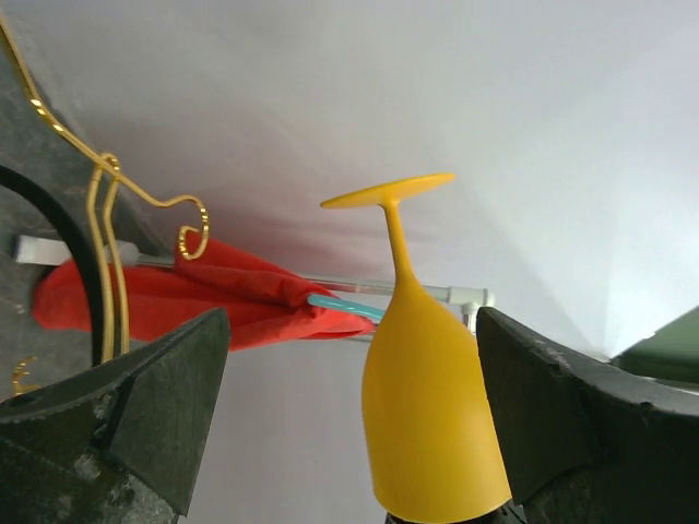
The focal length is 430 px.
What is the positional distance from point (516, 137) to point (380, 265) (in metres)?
0.319

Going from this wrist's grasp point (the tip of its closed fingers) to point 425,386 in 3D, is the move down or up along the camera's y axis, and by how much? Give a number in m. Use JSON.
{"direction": "down", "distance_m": 0.045}

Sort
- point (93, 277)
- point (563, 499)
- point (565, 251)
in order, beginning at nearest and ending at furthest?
point (563, 499) → point (93, 277) → point (565, 251)

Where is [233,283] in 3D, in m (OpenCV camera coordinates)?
(-0.141, 0.025, 0.488)

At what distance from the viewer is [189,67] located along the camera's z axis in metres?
0.437

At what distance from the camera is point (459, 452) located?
0.697 ft

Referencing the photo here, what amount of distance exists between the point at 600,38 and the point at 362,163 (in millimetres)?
267

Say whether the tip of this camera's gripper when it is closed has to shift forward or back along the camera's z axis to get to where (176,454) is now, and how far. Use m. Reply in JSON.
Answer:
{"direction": "back", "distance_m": 0.044}

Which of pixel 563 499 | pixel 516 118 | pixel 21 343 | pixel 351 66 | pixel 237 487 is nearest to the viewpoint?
pixel 563 499

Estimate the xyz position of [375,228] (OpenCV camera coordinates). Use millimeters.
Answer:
(28, -48, 628)

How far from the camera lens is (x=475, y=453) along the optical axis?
0.213 metres

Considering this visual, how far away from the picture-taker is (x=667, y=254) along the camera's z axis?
0.606 m

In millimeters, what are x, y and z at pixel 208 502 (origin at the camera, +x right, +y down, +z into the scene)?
(-288, 469, 819)

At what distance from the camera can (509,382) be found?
0.116 meters

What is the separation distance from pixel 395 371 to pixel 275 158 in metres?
0.378

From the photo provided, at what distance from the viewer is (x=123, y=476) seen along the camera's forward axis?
8.2cm

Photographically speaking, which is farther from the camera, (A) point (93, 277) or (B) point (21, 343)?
(B) point (21, 343)

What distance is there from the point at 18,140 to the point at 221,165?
213 mm

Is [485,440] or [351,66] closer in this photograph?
[485,440]

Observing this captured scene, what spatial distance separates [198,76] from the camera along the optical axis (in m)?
0.446

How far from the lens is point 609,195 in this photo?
1.704ft

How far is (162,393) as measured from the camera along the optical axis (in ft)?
0.320

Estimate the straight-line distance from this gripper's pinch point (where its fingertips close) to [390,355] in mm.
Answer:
88

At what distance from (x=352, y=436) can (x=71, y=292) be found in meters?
0.614

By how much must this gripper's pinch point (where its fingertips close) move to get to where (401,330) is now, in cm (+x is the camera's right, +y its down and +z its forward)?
(2.7, 1.8, 8.0)

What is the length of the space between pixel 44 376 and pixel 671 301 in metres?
0.947

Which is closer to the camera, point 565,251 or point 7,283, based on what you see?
point 7,283
